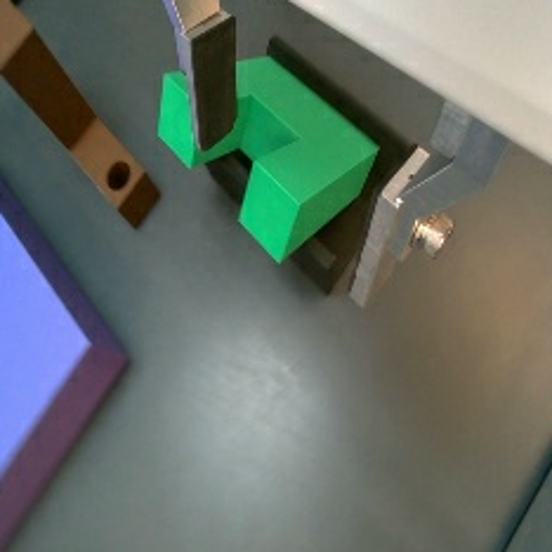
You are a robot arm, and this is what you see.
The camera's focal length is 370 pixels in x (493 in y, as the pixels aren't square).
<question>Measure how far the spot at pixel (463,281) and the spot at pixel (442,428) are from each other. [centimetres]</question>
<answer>7.4 centimetres</answer>
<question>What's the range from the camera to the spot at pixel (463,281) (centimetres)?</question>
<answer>25.4 centimetres</answer>
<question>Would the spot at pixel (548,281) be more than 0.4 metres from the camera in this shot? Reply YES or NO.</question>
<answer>NO</answer>
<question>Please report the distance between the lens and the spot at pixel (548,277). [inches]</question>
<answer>9.8 inches</answer>
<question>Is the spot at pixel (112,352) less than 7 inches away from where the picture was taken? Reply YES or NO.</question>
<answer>NO</answer>
